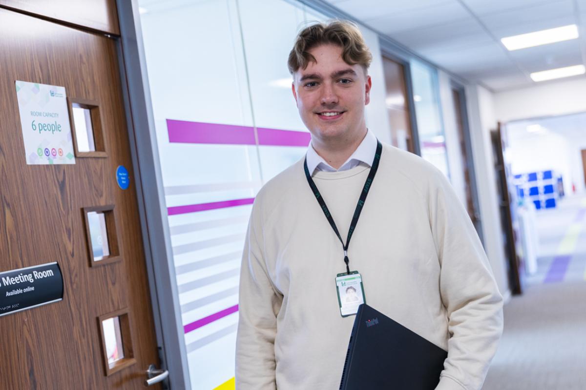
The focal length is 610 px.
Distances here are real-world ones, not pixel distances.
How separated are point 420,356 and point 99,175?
47.8 inches

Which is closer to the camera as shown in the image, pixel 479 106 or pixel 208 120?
pixel 208 120

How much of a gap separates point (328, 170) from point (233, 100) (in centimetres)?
127

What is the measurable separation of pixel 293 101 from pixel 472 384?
234 centimetres

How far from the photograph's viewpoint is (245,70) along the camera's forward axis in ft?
9.78

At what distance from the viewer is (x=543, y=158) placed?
26.9 meters

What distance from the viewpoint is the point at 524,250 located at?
32.2ft

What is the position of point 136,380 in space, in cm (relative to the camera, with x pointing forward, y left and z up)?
(214, 55, -66)

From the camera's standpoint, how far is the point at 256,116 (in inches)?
120

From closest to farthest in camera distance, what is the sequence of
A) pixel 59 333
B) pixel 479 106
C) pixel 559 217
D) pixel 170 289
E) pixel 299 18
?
1. pixel 59 333
2. pixel 170 289
3. pixel 299 18
4. pixel 479 106
5. pixel 559 217

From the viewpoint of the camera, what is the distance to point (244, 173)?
9.34 feet

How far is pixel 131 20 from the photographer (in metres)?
2.21

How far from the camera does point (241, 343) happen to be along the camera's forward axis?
168 cm

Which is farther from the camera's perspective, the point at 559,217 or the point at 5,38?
the point at 559,217

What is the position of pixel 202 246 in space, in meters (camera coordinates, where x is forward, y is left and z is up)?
(2.49, 0.37, -0.21)

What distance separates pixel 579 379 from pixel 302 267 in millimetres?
3828

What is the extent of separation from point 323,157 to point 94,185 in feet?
2.70

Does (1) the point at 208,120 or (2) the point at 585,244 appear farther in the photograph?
(2) the point at 585,244

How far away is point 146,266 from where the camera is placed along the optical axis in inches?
88.7

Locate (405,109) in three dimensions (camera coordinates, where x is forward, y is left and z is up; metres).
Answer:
(5.57, -1.03, 0.79)

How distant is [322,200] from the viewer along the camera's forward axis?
1641 mm

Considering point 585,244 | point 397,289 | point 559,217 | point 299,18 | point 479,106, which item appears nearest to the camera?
point 397,289

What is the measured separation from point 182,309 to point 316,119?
42.2 inches
